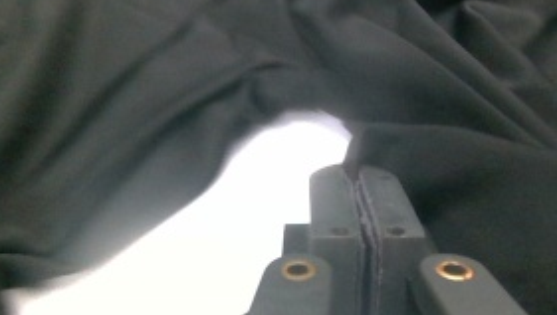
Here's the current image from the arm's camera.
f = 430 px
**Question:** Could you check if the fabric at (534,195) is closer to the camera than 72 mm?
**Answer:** Nope.

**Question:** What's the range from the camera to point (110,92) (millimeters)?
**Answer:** Approx. 159 mm.

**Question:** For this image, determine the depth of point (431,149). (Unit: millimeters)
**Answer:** Approx. 110 mm.

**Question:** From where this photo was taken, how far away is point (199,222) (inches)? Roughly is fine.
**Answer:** Approx. 5 in.

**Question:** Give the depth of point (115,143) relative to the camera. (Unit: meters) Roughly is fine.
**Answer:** Approx. 0.14 m.

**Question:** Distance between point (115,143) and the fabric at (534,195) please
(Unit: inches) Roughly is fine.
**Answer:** Approx. 5 in.

